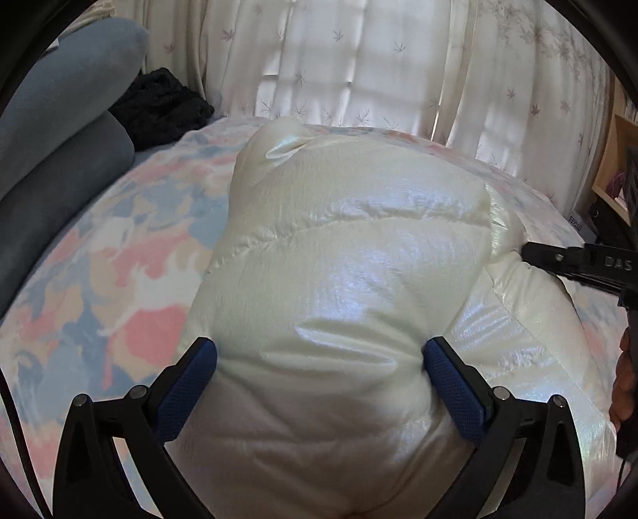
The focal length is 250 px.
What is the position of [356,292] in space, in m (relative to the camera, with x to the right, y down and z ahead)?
(0.017, 0.009, 0.108)

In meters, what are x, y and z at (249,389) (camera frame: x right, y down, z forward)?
(-0.031, 0.053, 0.097)

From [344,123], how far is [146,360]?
1.042 m

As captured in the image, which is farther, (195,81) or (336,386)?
(195,81)

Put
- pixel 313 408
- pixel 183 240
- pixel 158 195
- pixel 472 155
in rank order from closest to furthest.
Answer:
pixel 313 408 → pixel 183 240 → pixel 158 195 → pixel 472 155

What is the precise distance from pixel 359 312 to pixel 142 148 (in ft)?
2.598

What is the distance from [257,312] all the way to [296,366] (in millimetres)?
29

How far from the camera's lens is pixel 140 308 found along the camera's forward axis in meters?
0.207

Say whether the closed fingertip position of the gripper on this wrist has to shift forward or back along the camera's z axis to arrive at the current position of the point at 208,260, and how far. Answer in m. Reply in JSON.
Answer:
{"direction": "forward", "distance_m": 0.135}

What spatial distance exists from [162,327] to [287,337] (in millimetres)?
173

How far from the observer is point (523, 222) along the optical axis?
1.474 feet

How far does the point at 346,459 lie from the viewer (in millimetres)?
82

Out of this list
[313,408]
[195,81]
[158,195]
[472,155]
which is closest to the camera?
[313,408]

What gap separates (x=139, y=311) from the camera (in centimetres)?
20.4

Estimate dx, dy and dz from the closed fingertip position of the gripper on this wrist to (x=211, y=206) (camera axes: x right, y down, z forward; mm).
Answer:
(-158, -129, 201)

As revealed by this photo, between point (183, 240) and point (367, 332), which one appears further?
point (183, 240)

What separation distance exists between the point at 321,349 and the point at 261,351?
26 mm

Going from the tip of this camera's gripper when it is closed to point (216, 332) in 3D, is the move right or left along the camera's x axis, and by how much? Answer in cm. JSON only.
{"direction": "left", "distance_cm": 4.8}

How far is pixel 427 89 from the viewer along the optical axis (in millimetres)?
709

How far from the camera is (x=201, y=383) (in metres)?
0.087

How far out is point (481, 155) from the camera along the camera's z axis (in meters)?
0.867

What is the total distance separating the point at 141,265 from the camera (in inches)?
9.60

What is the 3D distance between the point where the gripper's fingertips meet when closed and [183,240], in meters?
0.241

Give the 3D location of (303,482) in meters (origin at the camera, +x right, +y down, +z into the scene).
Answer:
(-0.007, 0.097, 0.082)

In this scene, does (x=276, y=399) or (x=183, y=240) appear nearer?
(x=276, y=399)

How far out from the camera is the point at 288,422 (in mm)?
91

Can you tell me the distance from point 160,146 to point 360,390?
79.6 centimetres
